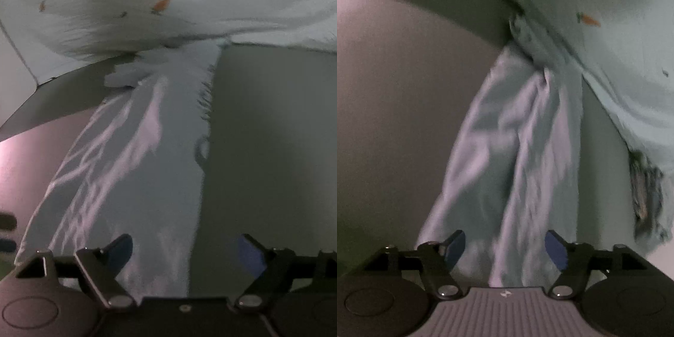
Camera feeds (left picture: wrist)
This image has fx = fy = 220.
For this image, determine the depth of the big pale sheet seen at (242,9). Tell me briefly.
I'd say 41.3 cm.

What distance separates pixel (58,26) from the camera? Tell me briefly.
It's about 58.3 cm away.

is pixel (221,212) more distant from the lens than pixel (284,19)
No.

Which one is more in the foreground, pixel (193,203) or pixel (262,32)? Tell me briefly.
Pixel (193,203), it seems.

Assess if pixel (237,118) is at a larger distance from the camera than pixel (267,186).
Yes.

